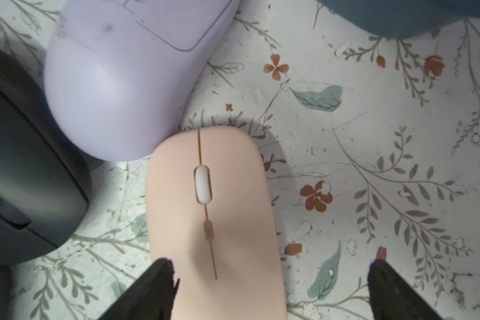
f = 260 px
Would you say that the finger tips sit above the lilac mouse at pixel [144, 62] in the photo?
Nope.
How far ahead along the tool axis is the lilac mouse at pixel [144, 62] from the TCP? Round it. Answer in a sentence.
Along the gripper's pointing direction, the lilac mouse at pixel [144, 62] lies ahead of the fingertips by 4 centimeters.
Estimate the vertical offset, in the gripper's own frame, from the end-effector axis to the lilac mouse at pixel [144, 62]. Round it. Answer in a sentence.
The gripper's vertical error to the lilac mouse at pixel [144, 62], expressed in its own frame, is 6 centimeters up.
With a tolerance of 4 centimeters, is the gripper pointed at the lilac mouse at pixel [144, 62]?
Nope
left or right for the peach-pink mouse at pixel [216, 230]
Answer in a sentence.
To center on the peach-pink mouse at pixel [216, 230], the arm must translate left.
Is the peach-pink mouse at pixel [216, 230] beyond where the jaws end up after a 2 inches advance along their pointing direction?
Nope
